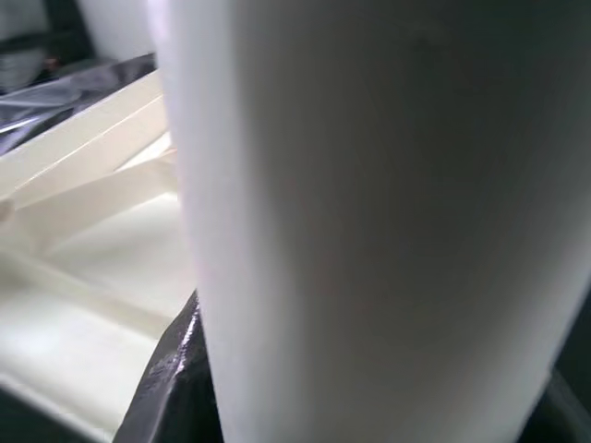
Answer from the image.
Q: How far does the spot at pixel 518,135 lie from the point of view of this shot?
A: about 4.7 centimeters
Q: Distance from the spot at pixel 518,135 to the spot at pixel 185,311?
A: about 6.2 centimeters
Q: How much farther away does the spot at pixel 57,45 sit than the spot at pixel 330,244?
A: about 83.5 centimeters
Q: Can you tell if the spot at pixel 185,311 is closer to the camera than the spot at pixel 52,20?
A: yes
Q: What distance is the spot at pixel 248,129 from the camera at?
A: about 5.2 centimeters
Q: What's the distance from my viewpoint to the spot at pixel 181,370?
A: about 6.1 centimeters
